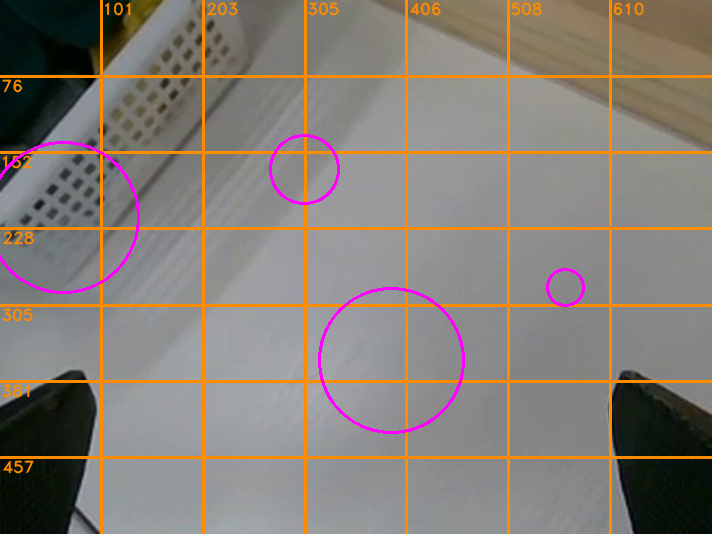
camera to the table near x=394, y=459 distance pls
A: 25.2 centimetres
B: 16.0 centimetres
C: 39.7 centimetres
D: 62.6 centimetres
C
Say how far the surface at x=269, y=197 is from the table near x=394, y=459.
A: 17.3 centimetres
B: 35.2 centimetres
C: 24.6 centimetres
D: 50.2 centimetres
A
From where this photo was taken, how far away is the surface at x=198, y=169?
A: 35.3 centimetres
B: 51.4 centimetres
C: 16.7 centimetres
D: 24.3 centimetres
B
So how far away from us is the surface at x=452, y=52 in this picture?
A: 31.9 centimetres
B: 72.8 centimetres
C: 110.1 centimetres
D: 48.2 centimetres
D
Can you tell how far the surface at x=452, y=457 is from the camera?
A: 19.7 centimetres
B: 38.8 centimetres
B
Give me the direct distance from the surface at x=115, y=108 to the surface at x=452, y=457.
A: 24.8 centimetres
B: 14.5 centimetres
A
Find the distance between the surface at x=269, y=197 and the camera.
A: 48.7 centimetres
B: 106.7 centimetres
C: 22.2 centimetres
A
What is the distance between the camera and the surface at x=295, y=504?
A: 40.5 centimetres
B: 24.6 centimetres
A
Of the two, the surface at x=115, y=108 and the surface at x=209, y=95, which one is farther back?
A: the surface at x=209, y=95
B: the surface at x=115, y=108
A
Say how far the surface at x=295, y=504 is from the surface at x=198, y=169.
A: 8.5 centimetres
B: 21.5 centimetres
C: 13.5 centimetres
B
